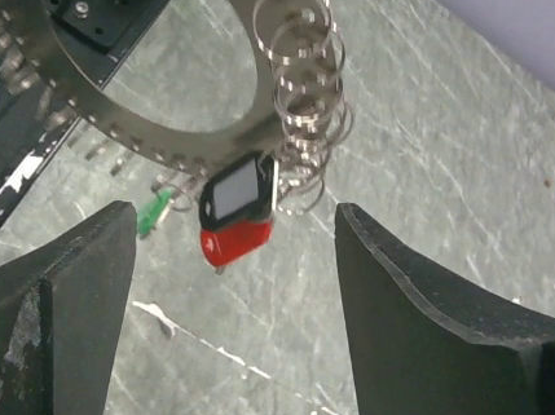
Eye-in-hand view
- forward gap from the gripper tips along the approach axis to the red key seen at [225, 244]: 2.6 cm
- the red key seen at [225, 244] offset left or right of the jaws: 0.5 cm left
